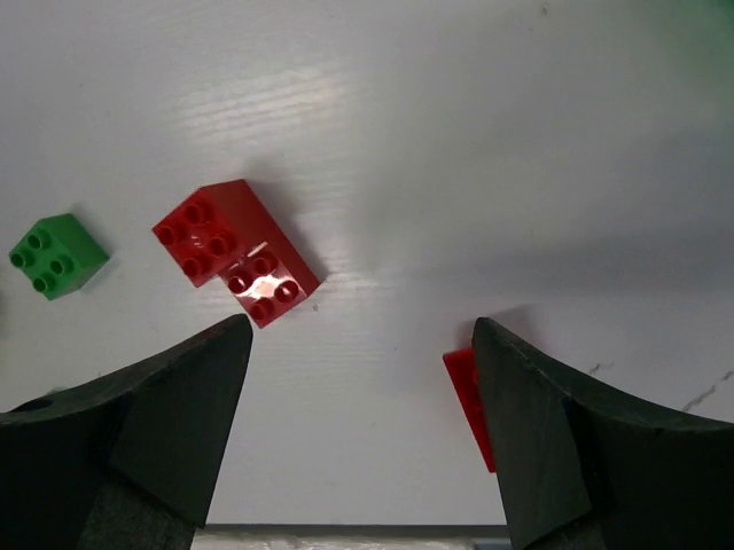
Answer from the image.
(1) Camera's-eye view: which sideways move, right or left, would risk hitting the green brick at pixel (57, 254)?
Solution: Left.
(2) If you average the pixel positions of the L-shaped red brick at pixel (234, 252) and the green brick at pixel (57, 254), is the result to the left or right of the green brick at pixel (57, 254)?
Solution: Right.
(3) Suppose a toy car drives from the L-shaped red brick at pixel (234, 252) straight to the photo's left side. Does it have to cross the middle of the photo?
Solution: No.
